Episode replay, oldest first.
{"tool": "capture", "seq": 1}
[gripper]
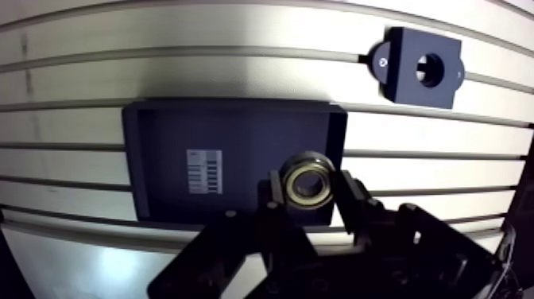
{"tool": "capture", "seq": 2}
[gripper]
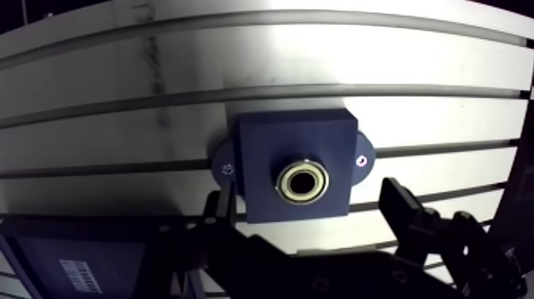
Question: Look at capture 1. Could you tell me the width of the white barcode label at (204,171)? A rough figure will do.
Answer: 4 centimeters

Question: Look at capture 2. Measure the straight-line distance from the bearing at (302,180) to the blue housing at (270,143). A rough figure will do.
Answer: 3 centimeters

